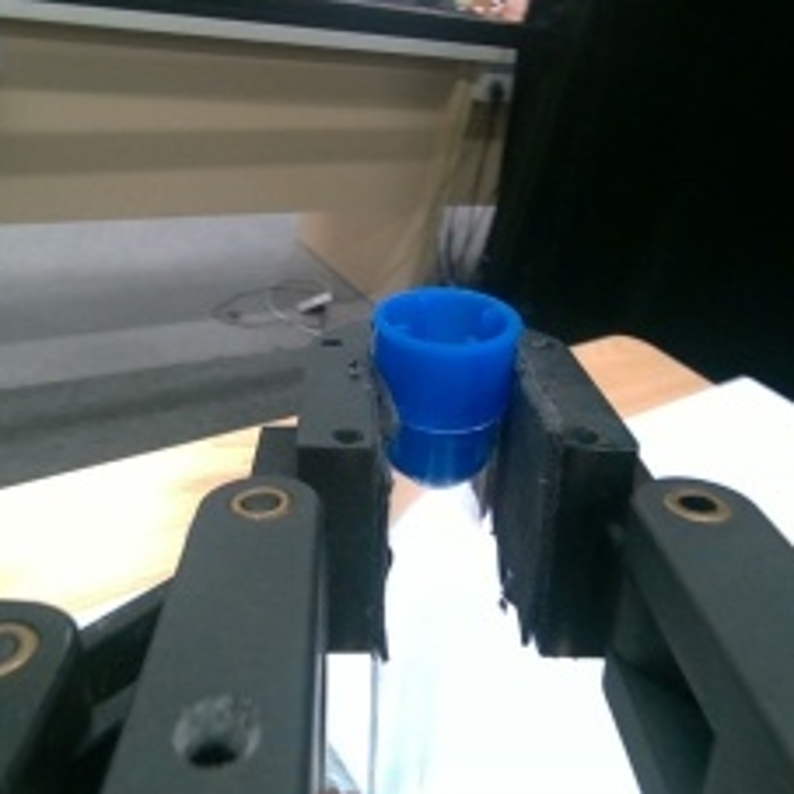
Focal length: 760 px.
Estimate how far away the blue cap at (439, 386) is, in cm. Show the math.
Actual span ≈ 1.6 cm
Edge pixels: (386, 386), (508, 386)
Apparent span = 508 - 386 = 122 px
Depth = focal length × actual span / apparent span = 760 × 1.6 / 122 = 10.0 cm
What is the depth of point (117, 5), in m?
1.007
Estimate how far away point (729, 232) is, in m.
1.200
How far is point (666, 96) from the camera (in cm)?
126.7
